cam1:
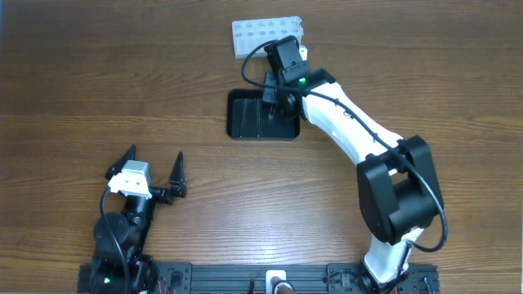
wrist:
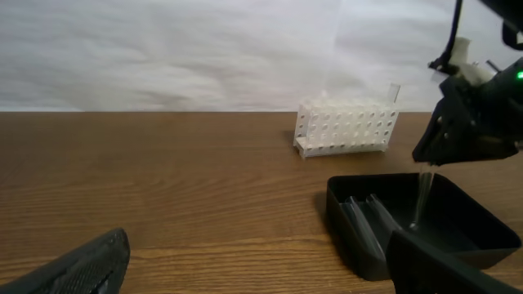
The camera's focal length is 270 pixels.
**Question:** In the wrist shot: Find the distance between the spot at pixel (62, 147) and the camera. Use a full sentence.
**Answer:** The distance between the lens and the spot at pixel (62, 147) is 17.9 in.

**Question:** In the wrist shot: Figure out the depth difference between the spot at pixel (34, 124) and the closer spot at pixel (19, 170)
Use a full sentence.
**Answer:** Along the optical axis, the spot at pixel (34, 124) lies beyond the spot at pixel (19, 170) by 4.9 in.

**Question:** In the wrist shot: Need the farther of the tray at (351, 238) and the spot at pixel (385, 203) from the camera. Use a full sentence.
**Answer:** When the tray at (351, 238) and the spot at pixel (385, 203) are compared by camera distance, the farther is the spot at pixel (385, 203).

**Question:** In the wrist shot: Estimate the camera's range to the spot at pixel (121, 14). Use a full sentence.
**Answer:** The spot at pixel (121, 14) has a depth from the camera of 19.9 in.

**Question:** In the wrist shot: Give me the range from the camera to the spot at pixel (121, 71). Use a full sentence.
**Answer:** The distance between the lens and the spot at pixel (121, 71) is 22.0 in.

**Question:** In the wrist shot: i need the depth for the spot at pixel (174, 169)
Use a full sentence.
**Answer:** The spot at pixel (174, 169) has a depth from the camera of 16.7 in.

